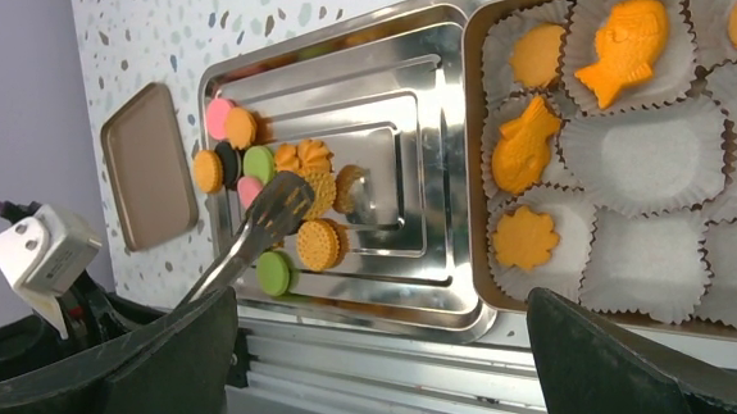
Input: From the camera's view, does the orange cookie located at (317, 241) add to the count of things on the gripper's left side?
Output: yes
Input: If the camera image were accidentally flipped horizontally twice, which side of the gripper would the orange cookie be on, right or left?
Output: left
